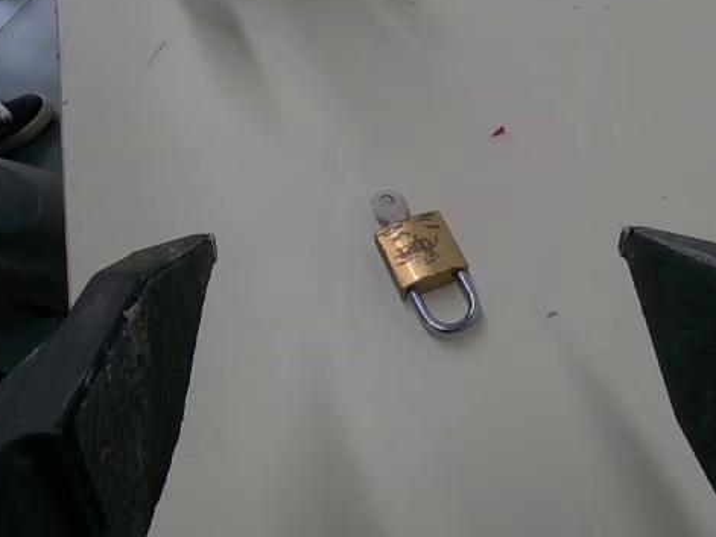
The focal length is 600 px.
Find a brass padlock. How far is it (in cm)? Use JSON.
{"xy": [421, 256], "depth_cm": 19.5}
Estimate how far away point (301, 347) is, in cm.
19.0
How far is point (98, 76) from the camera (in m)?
0.268
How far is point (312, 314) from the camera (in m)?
0.196
